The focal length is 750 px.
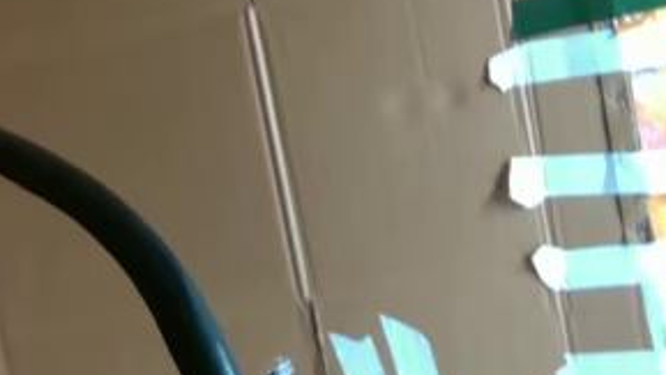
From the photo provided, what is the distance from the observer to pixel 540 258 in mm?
956

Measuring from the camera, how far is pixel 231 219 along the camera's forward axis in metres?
0.967

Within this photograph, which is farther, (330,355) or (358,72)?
(330,355)

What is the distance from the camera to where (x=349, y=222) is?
960 millimetres

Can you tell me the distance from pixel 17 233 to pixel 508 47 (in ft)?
2.240

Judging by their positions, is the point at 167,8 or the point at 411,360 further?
the point at 411,360

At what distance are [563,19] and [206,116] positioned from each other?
44.7 cm

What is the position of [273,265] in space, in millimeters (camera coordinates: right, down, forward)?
(-80, 101, 975)

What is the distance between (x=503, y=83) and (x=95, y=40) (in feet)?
1.686

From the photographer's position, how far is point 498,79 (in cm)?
92.3

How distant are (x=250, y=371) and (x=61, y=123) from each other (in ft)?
1.361

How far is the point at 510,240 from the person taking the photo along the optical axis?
0.954 meters

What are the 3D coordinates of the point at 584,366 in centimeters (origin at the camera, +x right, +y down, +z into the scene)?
(30.9, 22.3, 97.6)

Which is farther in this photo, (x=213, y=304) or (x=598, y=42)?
(x=213, y=304)

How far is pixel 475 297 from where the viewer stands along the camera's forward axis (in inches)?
38.10

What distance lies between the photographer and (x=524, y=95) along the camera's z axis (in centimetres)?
92.4

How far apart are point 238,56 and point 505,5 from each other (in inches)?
12.92

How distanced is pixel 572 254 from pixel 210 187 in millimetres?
456

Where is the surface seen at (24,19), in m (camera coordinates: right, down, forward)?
(-0.405, -0.220, 0.937)

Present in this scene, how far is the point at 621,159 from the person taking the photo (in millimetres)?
932

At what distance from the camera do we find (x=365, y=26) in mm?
919
